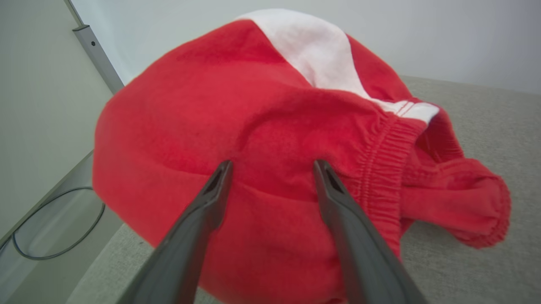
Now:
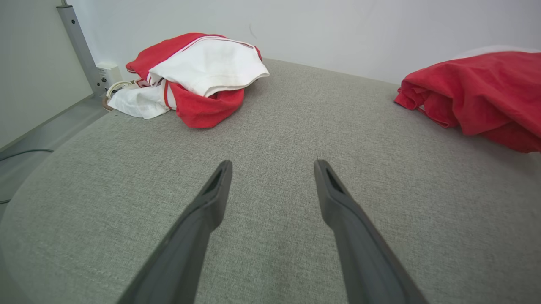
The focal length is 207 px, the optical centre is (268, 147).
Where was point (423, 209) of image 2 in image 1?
out of view
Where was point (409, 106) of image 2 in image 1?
out of view
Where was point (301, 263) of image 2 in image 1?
out of view
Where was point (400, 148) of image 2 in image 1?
out of view
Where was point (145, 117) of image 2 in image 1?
hidden
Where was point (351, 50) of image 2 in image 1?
[453, 34]
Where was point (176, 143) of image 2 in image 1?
out of view
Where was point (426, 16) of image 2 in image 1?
out of view
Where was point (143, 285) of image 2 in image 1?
on the gripper
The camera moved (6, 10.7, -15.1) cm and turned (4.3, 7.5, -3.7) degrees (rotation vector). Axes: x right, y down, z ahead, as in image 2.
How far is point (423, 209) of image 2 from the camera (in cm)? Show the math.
In image 1: out of view, so can't triangulate
Depth by eye: about 16.7 cm
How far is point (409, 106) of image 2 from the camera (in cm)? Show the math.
In image 1: out of view, so can't triangulate
Depth by eye: about 27.9 cm
